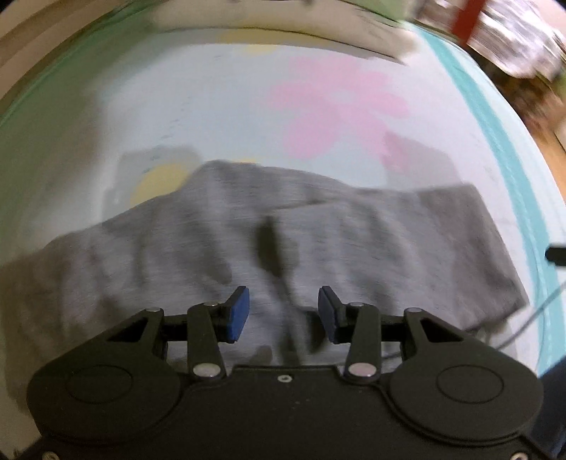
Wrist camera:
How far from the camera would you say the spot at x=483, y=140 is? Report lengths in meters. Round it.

~0.41 m

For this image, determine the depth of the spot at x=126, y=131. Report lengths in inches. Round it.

~12 in

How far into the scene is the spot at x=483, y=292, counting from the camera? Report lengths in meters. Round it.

~0.24 m

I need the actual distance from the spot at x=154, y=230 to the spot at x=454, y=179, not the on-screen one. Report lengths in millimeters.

~389 mm

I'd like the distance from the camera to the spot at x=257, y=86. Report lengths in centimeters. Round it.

~37 cm

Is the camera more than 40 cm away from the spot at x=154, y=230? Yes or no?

no

